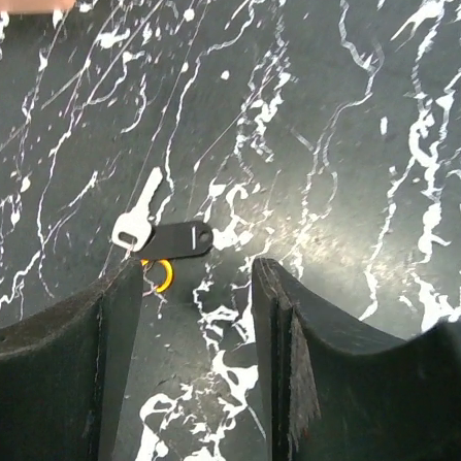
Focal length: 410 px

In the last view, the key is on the left.
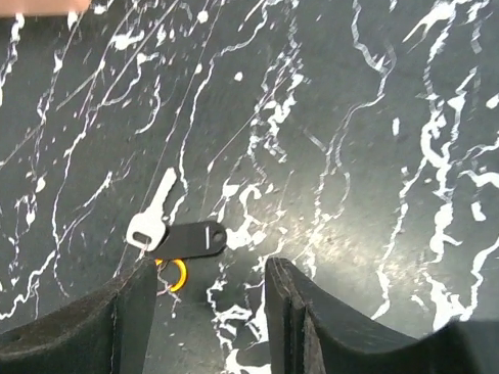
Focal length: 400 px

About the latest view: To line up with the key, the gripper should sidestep left.
